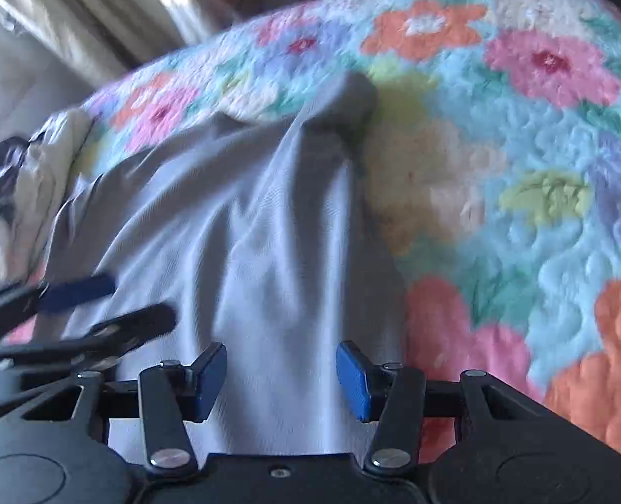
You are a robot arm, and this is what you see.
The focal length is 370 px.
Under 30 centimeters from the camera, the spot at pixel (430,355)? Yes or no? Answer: yes
